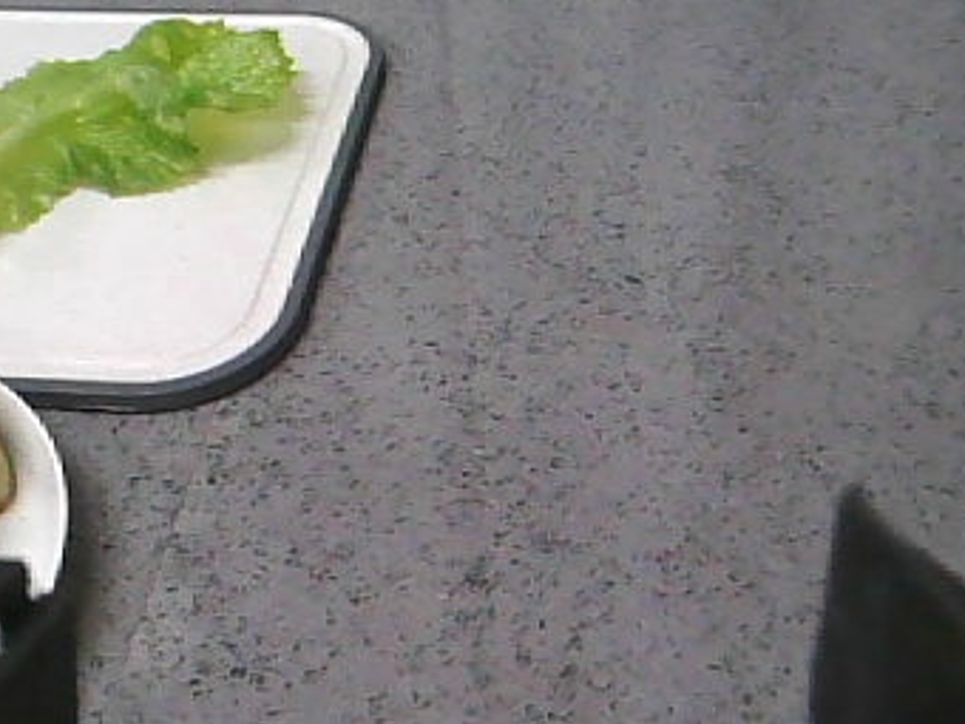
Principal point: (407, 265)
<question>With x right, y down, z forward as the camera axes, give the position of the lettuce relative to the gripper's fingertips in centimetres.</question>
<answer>(-11.4, -8.5, 39.9)</answer>
